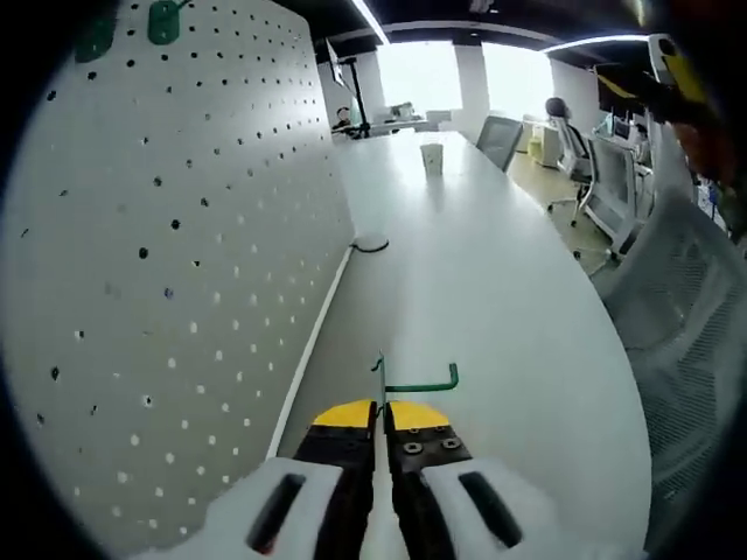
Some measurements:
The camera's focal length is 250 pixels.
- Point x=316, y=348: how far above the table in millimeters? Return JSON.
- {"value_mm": 0}
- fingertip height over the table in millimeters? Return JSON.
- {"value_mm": 83}
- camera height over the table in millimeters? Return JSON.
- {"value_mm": 200}
